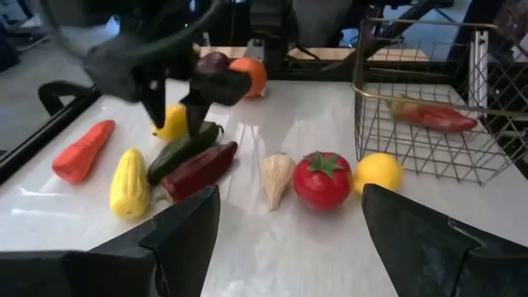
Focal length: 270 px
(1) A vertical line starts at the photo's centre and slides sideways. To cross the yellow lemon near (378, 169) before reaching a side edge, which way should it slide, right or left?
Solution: right
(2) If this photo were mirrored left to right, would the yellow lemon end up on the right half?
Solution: no
